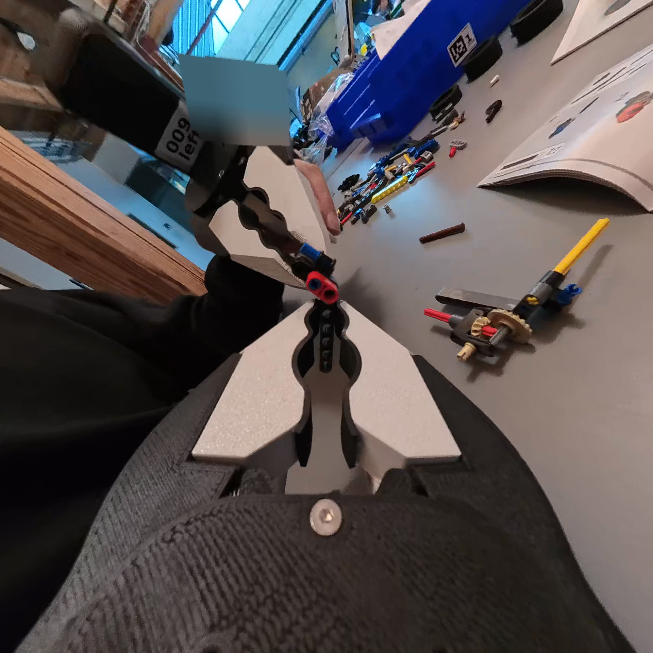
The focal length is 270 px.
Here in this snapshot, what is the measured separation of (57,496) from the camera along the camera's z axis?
0.674ft

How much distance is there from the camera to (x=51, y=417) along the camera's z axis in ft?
0.77

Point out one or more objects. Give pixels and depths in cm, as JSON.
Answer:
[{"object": "brown axle", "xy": [441, 233], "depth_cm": 22.4}, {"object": "red connector", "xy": [321, 284], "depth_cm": 11.8}, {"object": "yellow axle", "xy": [582, 246], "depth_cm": 12.2}]

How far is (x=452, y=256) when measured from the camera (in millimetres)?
206

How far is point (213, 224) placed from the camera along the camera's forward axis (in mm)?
184

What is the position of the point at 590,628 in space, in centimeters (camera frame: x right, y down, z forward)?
(3.9, 4.5, 4.1)

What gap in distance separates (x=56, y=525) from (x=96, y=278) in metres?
0.78

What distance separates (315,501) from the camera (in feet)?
0.17

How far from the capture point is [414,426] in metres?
0.07

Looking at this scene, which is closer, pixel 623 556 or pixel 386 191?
pixel 623 556

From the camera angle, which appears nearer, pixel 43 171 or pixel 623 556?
pixel 623 556

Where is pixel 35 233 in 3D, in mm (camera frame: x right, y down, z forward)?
(-727, -233, 686)

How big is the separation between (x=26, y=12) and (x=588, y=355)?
5137 mm

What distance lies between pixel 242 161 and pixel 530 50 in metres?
0.37

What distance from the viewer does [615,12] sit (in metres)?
0.23

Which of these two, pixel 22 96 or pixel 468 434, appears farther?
pixel 22 96

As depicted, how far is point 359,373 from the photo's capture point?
8.7cm

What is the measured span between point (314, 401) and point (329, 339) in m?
0.11
